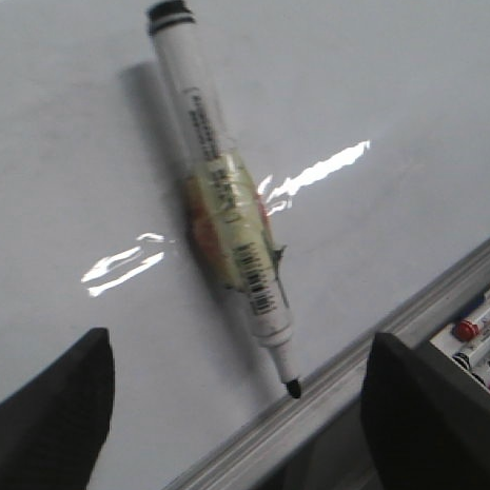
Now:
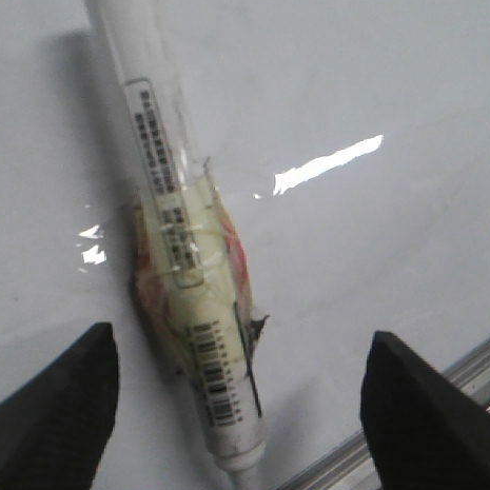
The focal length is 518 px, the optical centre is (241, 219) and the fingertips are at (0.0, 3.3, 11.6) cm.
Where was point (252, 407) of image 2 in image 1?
[282, 301]
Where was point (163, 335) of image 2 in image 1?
[215, 261]
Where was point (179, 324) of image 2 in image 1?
[227, 248]
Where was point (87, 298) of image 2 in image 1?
[159, 245]
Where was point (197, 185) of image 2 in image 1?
[232, 154]
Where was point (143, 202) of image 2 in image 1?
[196, 169]
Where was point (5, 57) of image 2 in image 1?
[97, 85]
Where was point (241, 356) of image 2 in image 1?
[271, 266]
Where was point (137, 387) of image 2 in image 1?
[197, 305]
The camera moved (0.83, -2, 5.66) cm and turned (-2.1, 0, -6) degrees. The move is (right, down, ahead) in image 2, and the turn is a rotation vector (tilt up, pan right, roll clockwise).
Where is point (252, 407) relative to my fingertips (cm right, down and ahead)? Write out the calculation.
In image 1: (282, 301)
Lens distortion: small
Corrected for the turn = (282, 301) rotated by (2.1, 0, 6) degrees = (274, 285)
Shift in y = 285 - 407 = -122 px
Pixels from centre = 285 - 219 = 66 px
Depth = (focal length * move down - pixels from centre * move ahead) / shift = (518 * (-2) - 66 * 5.66) / (-122) = (-1036 - 373.56) / (-122) = -1409.56 / (-122) = 11.6 cm
Right of the camera = (x - centre x) * depth / focal length = (252 - 241) * 11.6 / 518 = 0.2 cm
Down from the camera = (y - centre y) * depth / focal length = (407 - 219) * 11.6 / 518 = 4.2 cm
Offset = (right, down, depth) - fingertips = (0.2, 4.2, 11.6) - (0.0, 3.3, 11.6) = (0.2, 0.9, 0.0) cm
Would the fingertips close on that exact spot? yes
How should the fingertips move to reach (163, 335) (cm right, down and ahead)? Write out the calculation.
In image 1: (215, 261)
Lens distortion: small
Corrected for the turn = (215, 261) rotated by (2.1, 0, 6) degrees = (212, 239)
Shift in y = 239 - 335 = -96 px
Pixels from centre = 239 - 219 = 20 px
Depth = (focal length * move down - pixels from centre * move ahead) / shift = (518 * (-2) - 20 * 5.66) / (-96) = (-1036 - 113.2) / (-96) = -1149.2 / (-96) = 12.0 cm
Right of the camera = (x - centre x) * depth / focal length = (163 - 241) * 12.0 / 518 = -1.8 cm
Down from the camera = (y - centre y) * depth / focal length = (335 - 219) * 12.0 / 518 = 2.7 cm
Offset = (right, down, depth) - fingertips = (-1.8, 2.7, 12.0) - (0.0, 3.3, 11.6) = (-1.8, -0.6, 0.4) cm
Would the fingertips close on that exact spot? maybe
